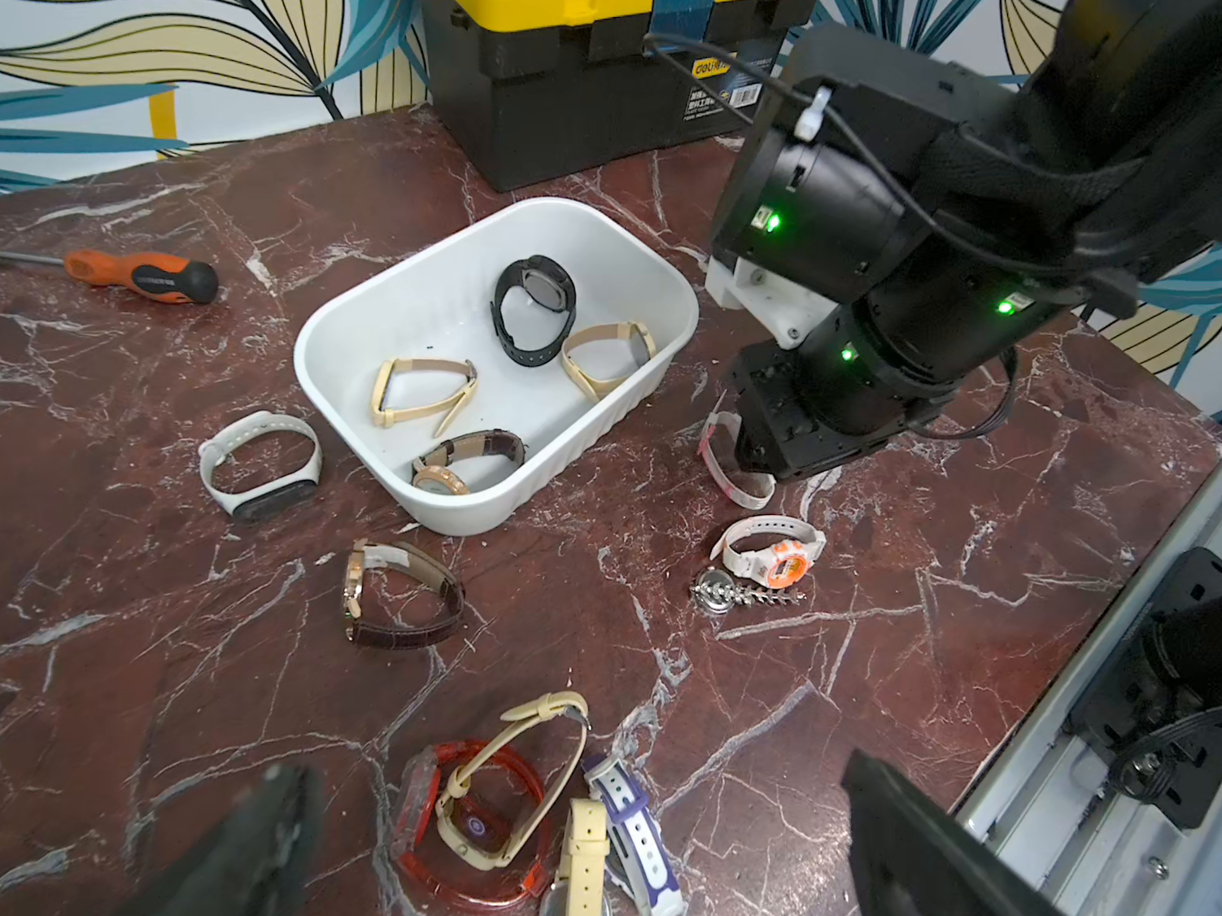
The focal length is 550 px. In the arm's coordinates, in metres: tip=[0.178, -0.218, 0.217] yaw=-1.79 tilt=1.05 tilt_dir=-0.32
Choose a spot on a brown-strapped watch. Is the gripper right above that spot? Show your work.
Brown-strapped watch: pixel (399, 555)
Where the gripper would land: (510, 824)
Error right in the picture ≈ -0.072 m
Error up in the picture ≈ 0.122 m
Picture right, in the arm's axes = (cos(yaw), sin(yaw)) = (cos(-1.79), sin(-1.79)) = (-0.217, -0.976)
Picture up, in the arm's axes = (-sin(yaw), cos(yaw)) = (0.976, -0.217)
Move = error right * picture right + error up * picture up = -0.072 * (-0.217, -0.976) + 0.122 * (0.976, -0.217) = (0.135, 0.044) m
Goal = tip + move = (0.178, -0.218) + (0.135, 0.044) = (0.313, -0.174) m
Distance to move = sqrt(0.135^2 + 0.044^2) = 0.142 m
Lined up (within 0.02 m)? 0.142 >= 0.02, so no
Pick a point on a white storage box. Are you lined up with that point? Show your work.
White storage box: pixel (416, 311)
Where the gripper would land: (510, 824)
Error right in the picture ≈ -0.087 m
Error up in the picture ≈ 0.291 m
Picture right, in the arm's axes = (cos(yaw), sin(yaw)) = (cos(-1.79), sin(-1.79)) = (-0.217, -0.976)
Picture up, in the arm's axes = (-sin(yaw), cos(yaw)) = (0.976, -0.217)
Move = error right * picture right + error up * picture up = -0.087 * (-0.217, -0.976) + 0.291 * (0.976, -0.217) = (0.303, 0.022) m
Goal = tip + move = (0.178, -0.218) + (0.303, 0.022) = (0.481, -0.196) m
Distance to move = sqrt(0.303^2 + 0.022^2) = 0.304 m
Lined up (within 0.02 m)? 0.304 >= 0.02, so no
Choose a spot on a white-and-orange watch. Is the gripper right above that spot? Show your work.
White-and-orange watch: pixel (774, 565)
Where the gripper would land: (510, 824)
Error right in the picture ≈ 0.150 m
Error up in the picture ≈ 0.126 m
Picture right, in the arm's axes = (cos(yaw), sin(yaw)) = (cos(-1.79), sin(-1.79)) = (-0.217, -0.976)
Picture up, in the arm's axes = (-sin(yaw), cos(yaw)) = (0.976, -0.217)
Move = error right * picture right + error up * picture up = 0.150 * (-0.217, -0.976) + 0.126 * (0.976, -0.217) = (0.090, -0.174) m
Goal = tip + move = (0.178, -0.218) + (0.090, -0.174) = (0.268, -0.392) m
Distance to move = sqrt(0.090^2 + (-0.174)^2) = 0.196 m
Lined up (within 0.02 m)? 0.196 >= 0.02, so no
